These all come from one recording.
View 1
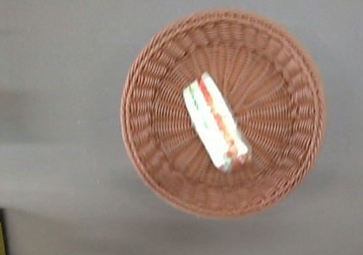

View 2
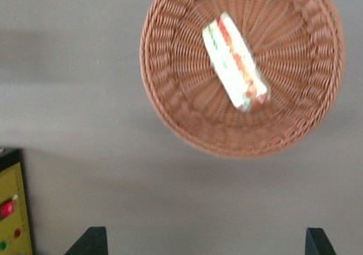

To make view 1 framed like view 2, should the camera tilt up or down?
Down

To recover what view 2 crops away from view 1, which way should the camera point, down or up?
Up

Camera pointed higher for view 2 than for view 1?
No

